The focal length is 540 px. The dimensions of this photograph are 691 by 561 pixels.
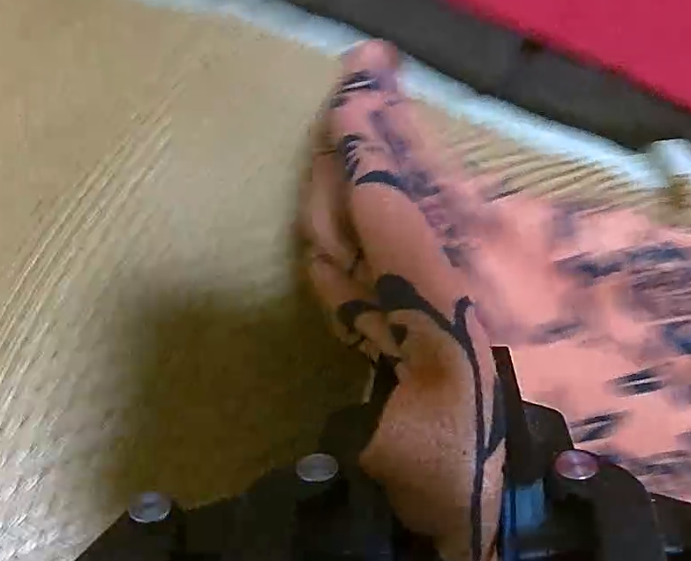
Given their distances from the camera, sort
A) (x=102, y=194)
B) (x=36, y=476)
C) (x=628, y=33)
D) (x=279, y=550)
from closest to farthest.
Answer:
(x=279, y=550)
(x=36, y=476)
(x=102, y=194)
(x=628, y=33)

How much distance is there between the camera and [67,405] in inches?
7.41

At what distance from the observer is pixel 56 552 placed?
15.8cm

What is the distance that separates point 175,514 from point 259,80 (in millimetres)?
261

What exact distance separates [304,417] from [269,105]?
16.8cm

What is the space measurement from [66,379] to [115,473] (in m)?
0.04

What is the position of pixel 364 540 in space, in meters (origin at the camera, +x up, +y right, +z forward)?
(-0.040, 0.002, 0.077)

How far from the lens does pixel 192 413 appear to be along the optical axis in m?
0.20

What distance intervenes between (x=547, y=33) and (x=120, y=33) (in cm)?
30.3

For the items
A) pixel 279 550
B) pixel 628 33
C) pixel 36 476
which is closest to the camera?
pixel 279 550

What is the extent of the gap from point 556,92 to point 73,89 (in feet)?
1.13

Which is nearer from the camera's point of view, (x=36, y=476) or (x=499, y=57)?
(x=36, y=476)

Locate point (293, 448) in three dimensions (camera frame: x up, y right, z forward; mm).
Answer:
(-63, -21, 199)

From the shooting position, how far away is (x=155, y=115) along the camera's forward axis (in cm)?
26.9

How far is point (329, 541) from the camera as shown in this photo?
0.08m

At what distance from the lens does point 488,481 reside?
0.08 metres

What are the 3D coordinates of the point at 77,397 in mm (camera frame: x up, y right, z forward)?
(-47, -105, 191)

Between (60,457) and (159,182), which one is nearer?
(60,457)

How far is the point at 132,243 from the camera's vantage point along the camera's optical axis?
0.741ft

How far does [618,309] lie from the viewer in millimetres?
237

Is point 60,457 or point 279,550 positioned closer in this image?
point 279,550

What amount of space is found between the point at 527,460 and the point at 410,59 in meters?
0.37

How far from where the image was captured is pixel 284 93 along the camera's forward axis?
290mm
